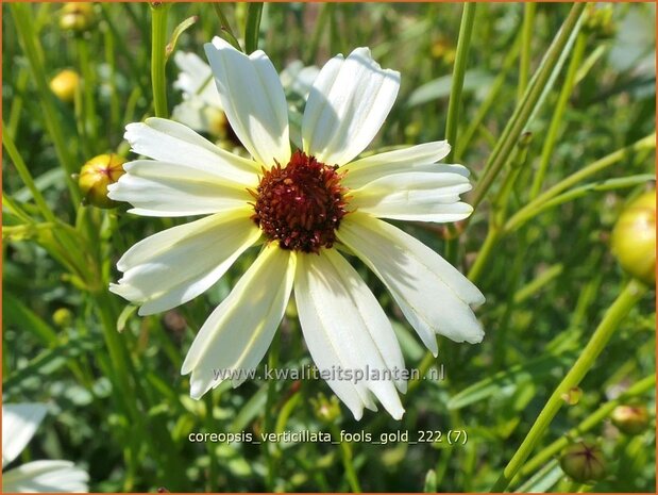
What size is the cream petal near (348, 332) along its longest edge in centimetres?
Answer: 2
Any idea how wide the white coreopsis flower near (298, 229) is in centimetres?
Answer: 5
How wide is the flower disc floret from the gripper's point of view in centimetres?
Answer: 1
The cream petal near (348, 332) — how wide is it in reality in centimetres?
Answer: 1
